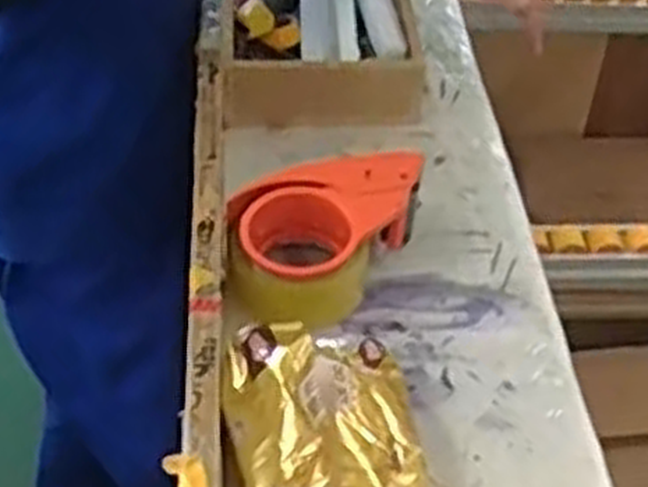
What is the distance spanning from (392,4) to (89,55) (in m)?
0.266

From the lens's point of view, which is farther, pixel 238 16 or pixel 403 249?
pixel 238 16

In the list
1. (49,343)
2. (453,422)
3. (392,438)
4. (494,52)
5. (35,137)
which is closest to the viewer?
(392,438)

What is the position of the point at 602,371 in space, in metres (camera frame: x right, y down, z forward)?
(0.342, 0.157, 1.289)

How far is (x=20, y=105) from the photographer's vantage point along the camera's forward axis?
83.8 centimetres

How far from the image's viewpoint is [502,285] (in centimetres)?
74.0

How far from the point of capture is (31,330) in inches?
38.85

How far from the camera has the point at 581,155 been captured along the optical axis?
1595 mm

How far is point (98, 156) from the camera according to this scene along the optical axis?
84.0cm

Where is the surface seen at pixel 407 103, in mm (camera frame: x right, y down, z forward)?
(69, -115, 871)

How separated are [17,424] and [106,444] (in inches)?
31.56

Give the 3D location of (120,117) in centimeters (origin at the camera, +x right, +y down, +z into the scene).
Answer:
(-16.0, -9.9, 83.0)

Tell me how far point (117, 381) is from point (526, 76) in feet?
2.740

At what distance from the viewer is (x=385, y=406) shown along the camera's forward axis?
599 mm

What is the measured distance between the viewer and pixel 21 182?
87.0 cm

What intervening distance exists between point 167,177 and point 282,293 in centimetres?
19.6

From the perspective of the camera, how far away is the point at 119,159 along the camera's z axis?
0.839 meters

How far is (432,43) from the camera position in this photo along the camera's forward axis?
934 millimetres

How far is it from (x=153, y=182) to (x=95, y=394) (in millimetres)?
247

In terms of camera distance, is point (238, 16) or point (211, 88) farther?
point (238, 16)

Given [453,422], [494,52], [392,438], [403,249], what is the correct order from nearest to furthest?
[392,438] → [453,422] → [403,249] → [494,52]

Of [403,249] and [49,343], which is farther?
[49,343]

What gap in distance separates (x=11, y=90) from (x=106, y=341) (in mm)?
232
